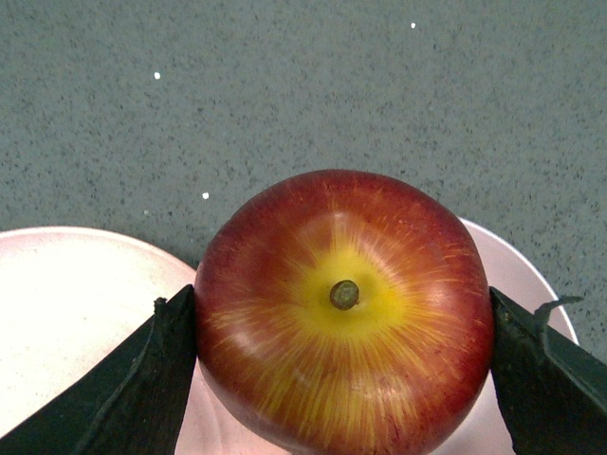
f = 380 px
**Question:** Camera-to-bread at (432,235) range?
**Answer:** I can't tell, because I don't see any bread.

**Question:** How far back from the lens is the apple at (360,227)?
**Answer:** The photo places the apple at (360,227) at a depth of 0.083 m.

